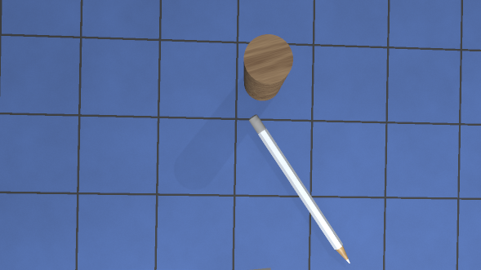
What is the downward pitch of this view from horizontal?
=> 87 degrees.
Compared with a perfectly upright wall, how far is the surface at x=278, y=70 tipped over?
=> 90 degrees.
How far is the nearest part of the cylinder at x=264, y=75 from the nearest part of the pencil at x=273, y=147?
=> 0.012 m.
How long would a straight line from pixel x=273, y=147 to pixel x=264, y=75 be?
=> 0.078 m.
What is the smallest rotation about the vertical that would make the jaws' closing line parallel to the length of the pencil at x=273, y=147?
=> 58 degrees.
